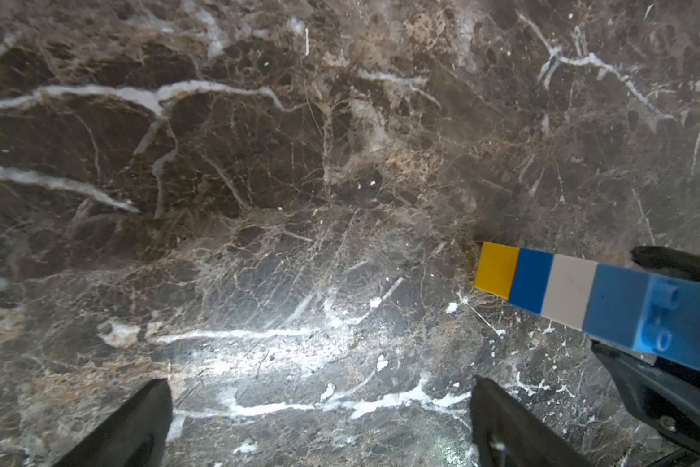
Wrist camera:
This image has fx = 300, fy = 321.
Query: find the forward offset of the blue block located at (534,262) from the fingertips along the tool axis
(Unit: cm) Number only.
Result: 8.0
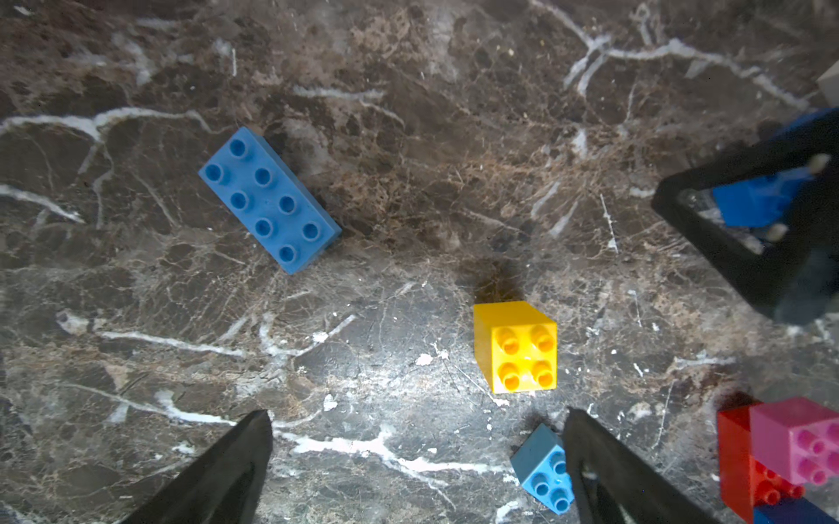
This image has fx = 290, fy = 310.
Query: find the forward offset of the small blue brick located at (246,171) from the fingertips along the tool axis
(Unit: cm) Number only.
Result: 8.4
